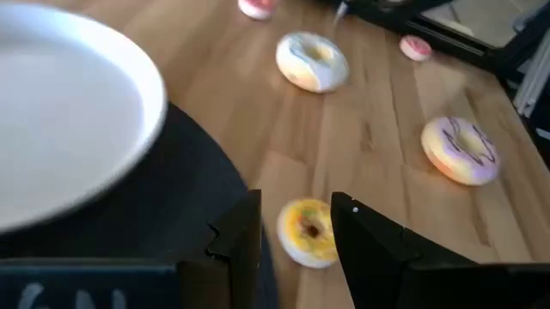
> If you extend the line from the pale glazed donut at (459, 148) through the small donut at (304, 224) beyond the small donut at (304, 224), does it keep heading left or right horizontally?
left
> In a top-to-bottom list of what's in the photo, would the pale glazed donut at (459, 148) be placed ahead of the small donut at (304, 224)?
yes
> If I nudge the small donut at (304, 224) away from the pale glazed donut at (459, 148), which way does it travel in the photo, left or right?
left
